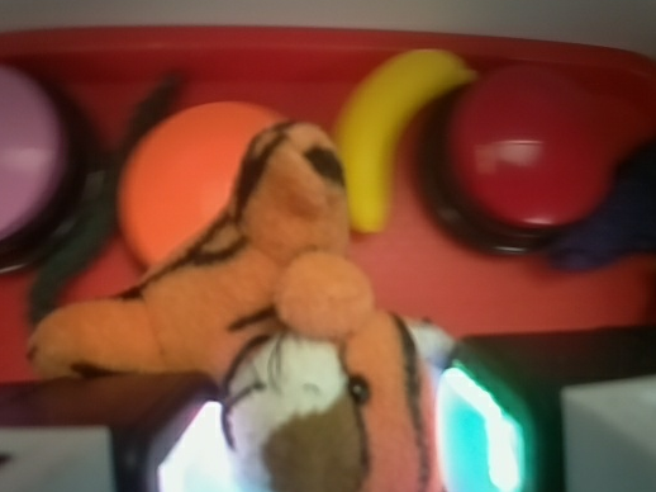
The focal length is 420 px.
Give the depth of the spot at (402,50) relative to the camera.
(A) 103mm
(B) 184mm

B

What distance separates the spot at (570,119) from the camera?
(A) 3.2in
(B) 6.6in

B

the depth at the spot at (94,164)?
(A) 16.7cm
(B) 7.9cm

A

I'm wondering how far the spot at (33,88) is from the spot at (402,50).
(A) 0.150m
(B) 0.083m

A

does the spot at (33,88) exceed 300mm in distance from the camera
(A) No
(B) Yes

A

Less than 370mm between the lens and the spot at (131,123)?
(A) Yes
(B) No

A

